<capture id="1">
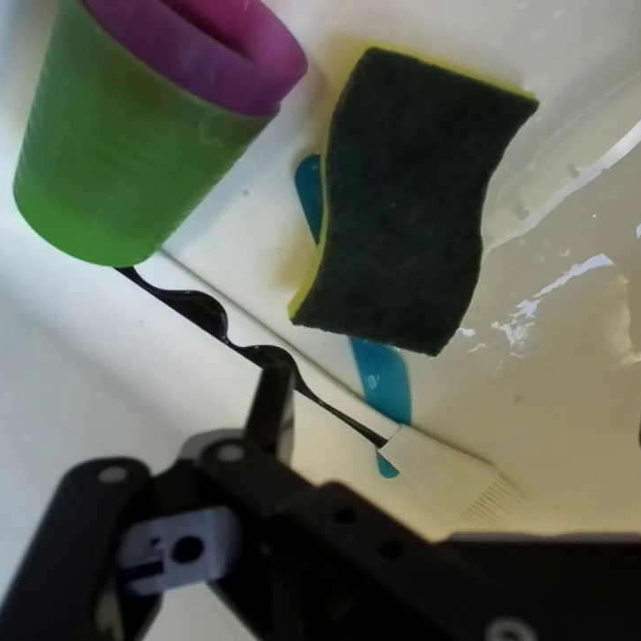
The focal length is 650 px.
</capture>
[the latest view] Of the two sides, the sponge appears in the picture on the right.
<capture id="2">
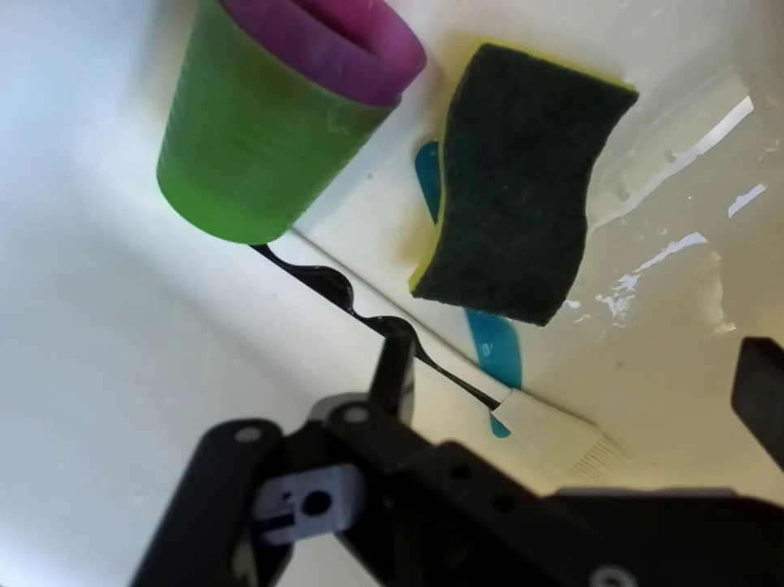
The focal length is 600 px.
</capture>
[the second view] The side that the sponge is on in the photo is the right.
